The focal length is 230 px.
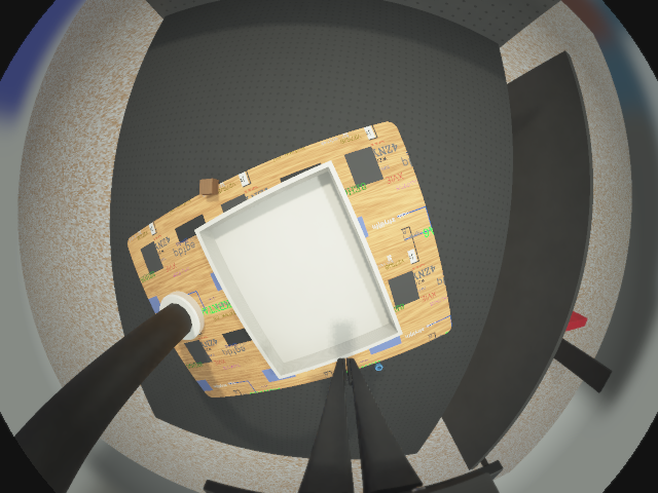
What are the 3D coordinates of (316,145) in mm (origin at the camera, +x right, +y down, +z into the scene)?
(-18, -145, 307)

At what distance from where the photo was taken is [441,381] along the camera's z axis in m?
0.38

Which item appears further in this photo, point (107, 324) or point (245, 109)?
point (107, 324)

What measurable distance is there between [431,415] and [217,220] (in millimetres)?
602

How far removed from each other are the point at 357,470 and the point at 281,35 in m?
2.89

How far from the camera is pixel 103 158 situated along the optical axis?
3.219 feet

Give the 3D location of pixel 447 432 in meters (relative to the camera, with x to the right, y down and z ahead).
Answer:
(1.100, 1.728, 1.418)

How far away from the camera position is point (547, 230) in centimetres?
34.2

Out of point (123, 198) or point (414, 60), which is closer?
point (414, 60)

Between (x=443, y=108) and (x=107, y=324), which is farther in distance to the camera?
(x=107, y=324)

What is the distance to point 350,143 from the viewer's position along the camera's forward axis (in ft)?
1.01

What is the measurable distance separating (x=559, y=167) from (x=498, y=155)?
0.641 ft

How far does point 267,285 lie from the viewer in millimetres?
335

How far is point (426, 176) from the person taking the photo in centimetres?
31.9

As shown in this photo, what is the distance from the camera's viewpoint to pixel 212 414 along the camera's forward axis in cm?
39.3

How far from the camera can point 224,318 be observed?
347mm

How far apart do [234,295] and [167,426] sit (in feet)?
8.32
